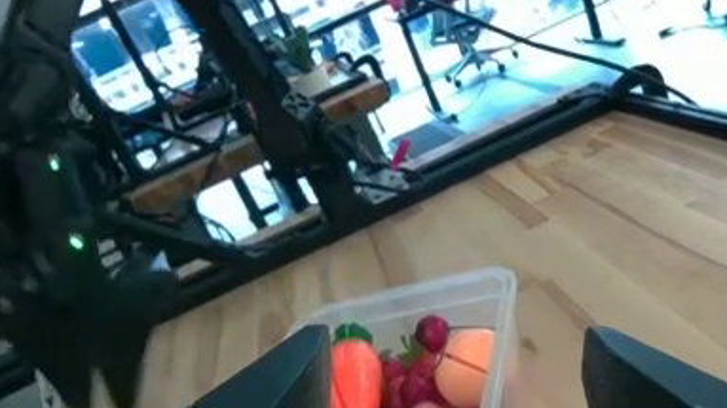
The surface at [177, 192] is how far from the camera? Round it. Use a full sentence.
In camera coordinates, the surface at [177, 192] has a depth of 206 centimeters.

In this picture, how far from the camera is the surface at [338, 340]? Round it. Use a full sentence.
The camera sees the surface at [338, 340] at a depth of 43 centimeters.

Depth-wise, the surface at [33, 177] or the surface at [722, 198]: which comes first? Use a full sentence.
Of the two, the surface at [33, 177] and the surface at [722, 198], the one nearest the camera is the surface at [33, 177].

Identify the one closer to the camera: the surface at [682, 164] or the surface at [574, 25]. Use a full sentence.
In the comparison between the surface at [682, 164] and the surface at [574, 25], the closer to the camera is the surface at [682, 164].

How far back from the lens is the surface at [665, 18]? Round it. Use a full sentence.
The photo places the surface at [665, 18] at a depth of 429 centimeters.

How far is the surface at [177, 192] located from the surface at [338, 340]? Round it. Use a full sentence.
The vector from the surface at [177, 192] to the surface at [338, 340] has a length of 173 centimeters.

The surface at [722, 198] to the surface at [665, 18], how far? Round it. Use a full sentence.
Taking depth into account, the surface at [722, 198] and the surface at [665, 18] are 442 centimeters apart.

